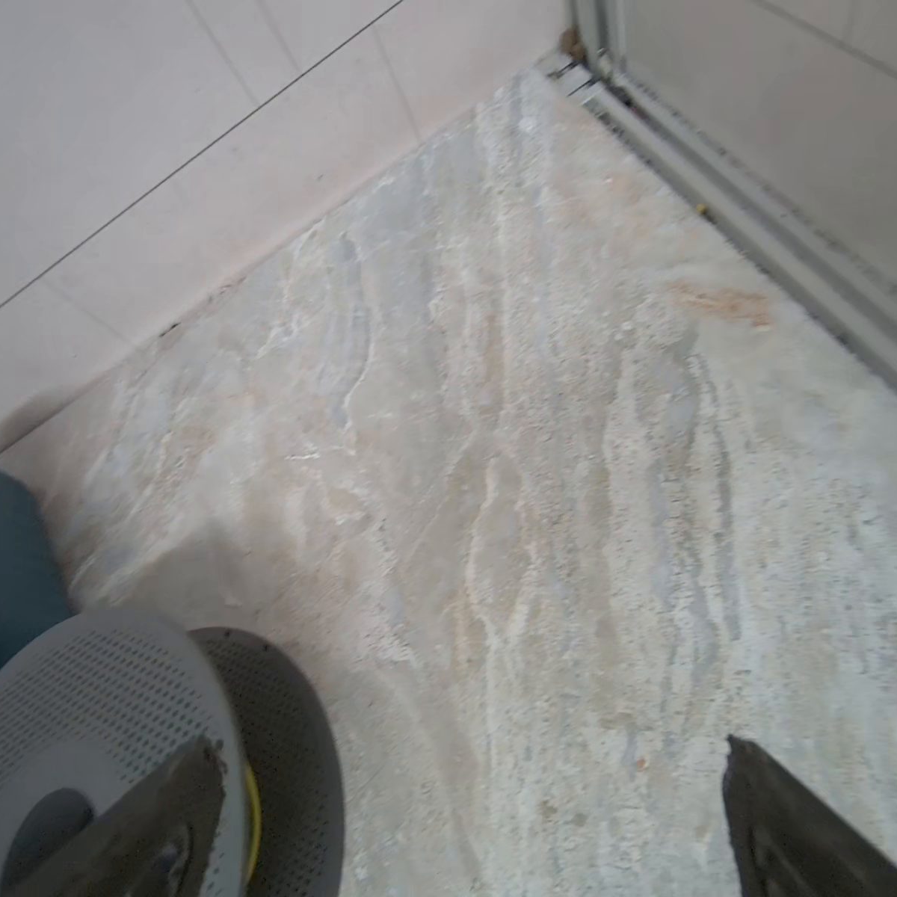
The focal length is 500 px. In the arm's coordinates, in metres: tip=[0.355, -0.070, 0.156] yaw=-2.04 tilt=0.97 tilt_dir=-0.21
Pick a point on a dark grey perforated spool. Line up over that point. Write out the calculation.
Dark grey perforated spool: pixel (286, 733)
Where the gripper would land: (578, 759)
Error right in the picture ~ -0.146 m
Error up in the picture ~ 0.012 m
Picture right, in the arm's axes = (cos(yaw), sin(yaw)) = (cos(-2.04), sin(-2.04)) = (-0.452, -0.892)
Picture up, in the arm's axes = (-sin(yaw), cos(yaw)) = (0.892, -0.452)
Move = error right * picture right + error up * picture up = -0.146 * (-0.452, -0.892) + 0.012 * (0.892, -0.452) = (0.077, 0.125) m
Target = tip + move = (0.355, -0.070) + (0.077, 0.125) = (0.432, 0.055) m
Length of the move = sqrt(0.077**2 + 0.125**2) = 0.147 m
Lined up before moving (within 0.02 m)? 0.147 >= 0.02, so no
